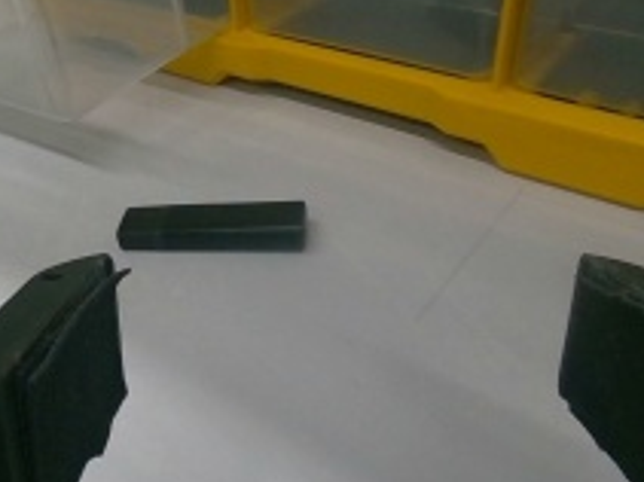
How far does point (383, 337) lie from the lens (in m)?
0.184

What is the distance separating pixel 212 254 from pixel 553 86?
5.14 inches

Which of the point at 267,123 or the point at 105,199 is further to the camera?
the point at 267,123

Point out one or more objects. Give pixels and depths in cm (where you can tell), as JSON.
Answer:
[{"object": "block", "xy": [215, 230], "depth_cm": 21.0}, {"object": "clear drawer", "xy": [22, 7]}]

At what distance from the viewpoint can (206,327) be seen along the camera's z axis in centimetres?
18.8

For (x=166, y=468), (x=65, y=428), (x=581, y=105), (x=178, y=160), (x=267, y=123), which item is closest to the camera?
(x=65, y=428)

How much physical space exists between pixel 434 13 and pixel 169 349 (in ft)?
0.505

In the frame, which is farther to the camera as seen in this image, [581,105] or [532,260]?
[581,105]

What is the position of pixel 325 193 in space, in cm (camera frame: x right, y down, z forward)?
(0.1, -1.7, 24.1)

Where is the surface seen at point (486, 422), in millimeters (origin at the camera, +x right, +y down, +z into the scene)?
(40, 44, 161)

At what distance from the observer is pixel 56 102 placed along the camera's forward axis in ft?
0.779

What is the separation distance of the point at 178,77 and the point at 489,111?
0.514 feet

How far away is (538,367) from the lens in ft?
0.572

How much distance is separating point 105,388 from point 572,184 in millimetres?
189

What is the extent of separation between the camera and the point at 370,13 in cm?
26.2

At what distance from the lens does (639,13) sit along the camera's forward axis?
21.0 centimetres

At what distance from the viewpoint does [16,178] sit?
9.97 inches

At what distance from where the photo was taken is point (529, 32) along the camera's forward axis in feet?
0.758
